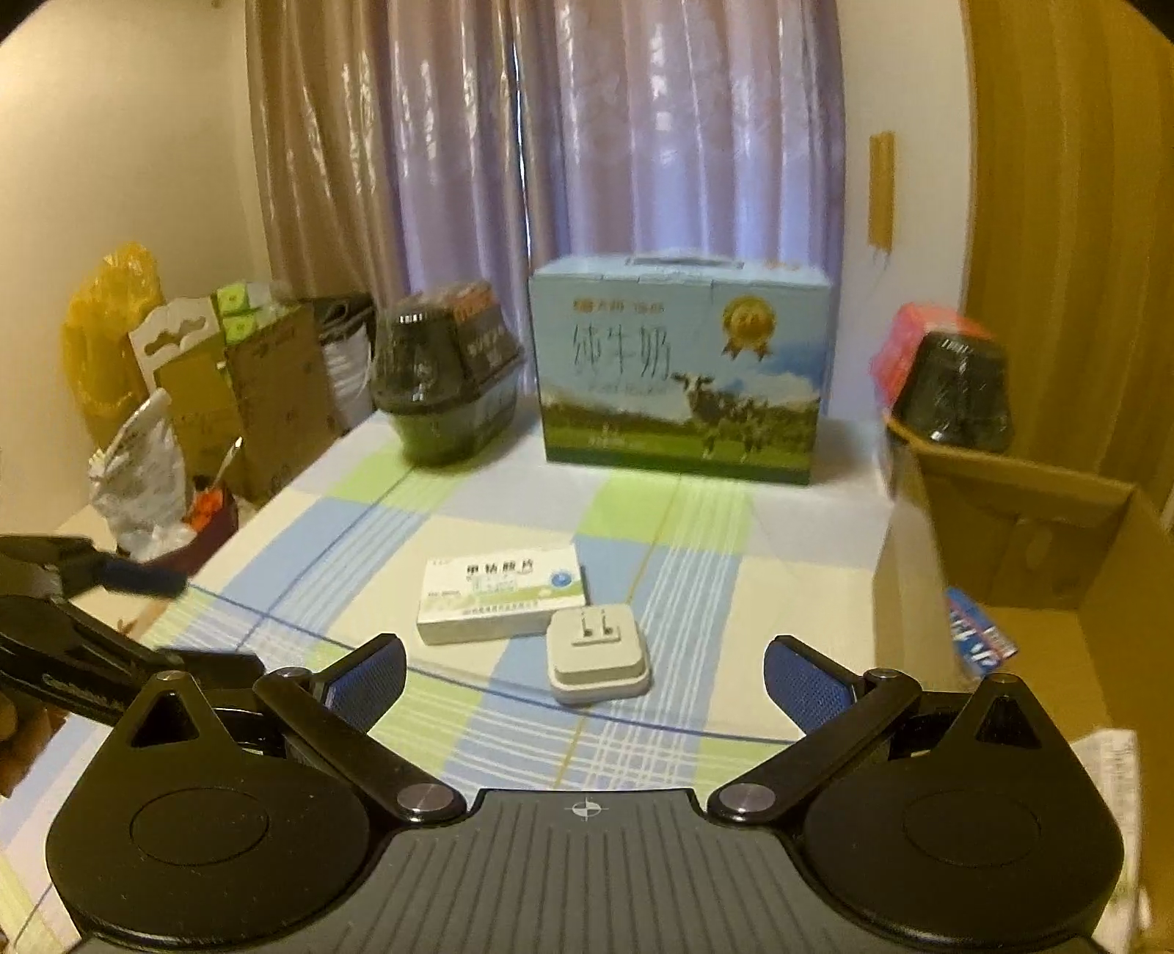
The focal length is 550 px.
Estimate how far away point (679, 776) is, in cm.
29.2
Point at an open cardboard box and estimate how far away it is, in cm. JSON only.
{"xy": [1028, 558], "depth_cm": 32.4}
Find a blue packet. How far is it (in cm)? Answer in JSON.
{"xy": [980, 641], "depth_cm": 29.7}
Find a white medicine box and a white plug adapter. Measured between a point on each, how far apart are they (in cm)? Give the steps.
White medicine box: pixel (501, 599), depth ≈ 39.2 cm
White plug adapter: pixel (599, 655), depth ≈ 33.9 cm
Difference across the image ≈ 7.4 cm
Depth difference = 39.2 − 33.9 = 5.3 cm
Distance = √(difference across the image² + depth difference²) = √(7.4² + 5.3²) = 9.1 cm
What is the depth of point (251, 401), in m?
1.076
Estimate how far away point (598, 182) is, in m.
1.272
